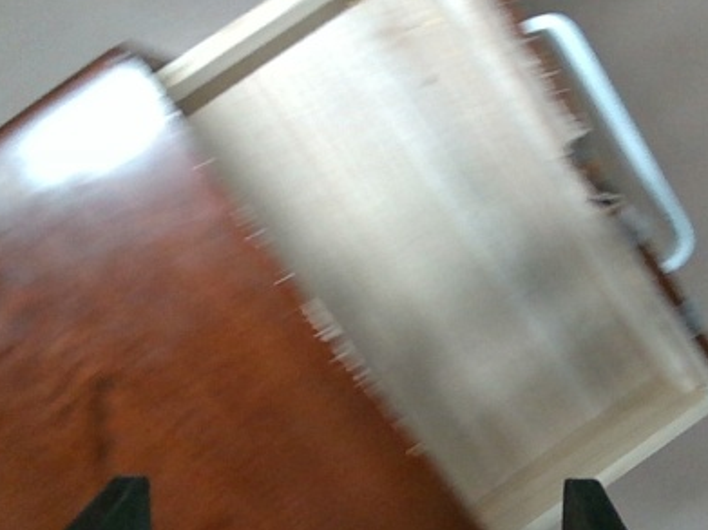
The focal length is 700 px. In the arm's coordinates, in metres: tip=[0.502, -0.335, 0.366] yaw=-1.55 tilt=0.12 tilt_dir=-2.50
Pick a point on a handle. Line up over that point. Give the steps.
Handle: pixel (560, 31)
Going straight down, the gripper lands at: (352, 254)
Offset right in the picture ≈ 0.119 m
Offset up in the picture ≈ 0.126 m
Picture right, in the arm's axes = (cos(yaw), sin(yaw)) = (cos(-1.55), sin(-1.55)) = (0.021, -1.000)
Picture up, in the arm's axes = (-sin(yaw), cos(yaw)) = (1.000, 0.021)
Move = offset right × picture right + offset up × picture up = 0.119 × (0.021, -1.000) + 0.126 × (1.000, 0.021) = (0.128, -0.116) m
New position = tip + move = (0.502, -0.335) + (0.128, -0.116) = (0.630, -0.451) m
Length of the move = √(0.128² + (-0.116)²) = 0.173 m
Lined up already (within 0.02 m)? 0.173 ≥ 0.02, so no
